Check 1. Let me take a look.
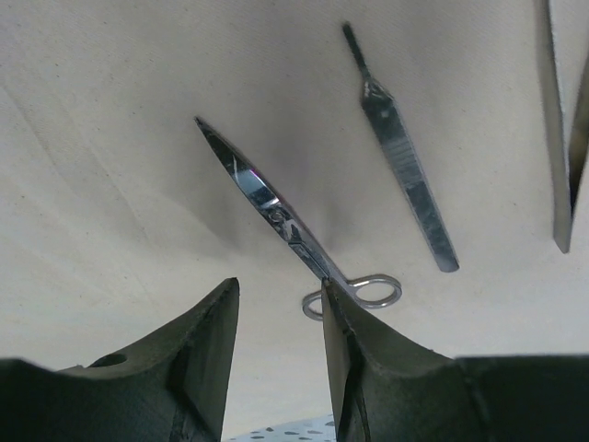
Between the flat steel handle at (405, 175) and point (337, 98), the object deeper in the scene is the flat steel handle at (405, 175).
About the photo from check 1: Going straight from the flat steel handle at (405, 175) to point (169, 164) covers 8.2 cm.
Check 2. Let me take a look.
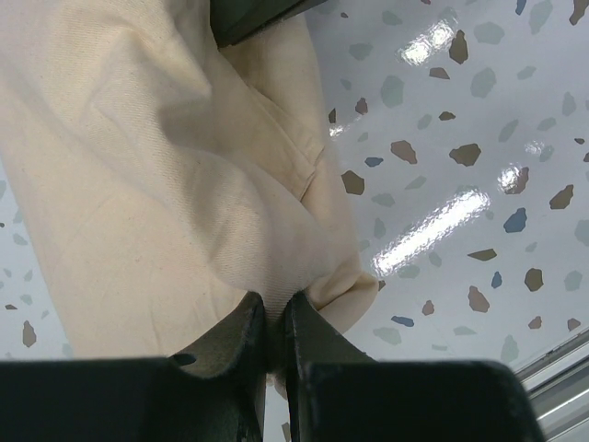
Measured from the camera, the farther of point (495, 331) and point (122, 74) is point (495, 331).
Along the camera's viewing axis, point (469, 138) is 23.8 cm out.
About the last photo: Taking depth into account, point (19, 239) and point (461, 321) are 34.6 cm apart.
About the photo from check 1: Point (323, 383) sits 27.8 cm from the camera.
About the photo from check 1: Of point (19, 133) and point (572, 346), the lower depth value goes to point (19, 133).
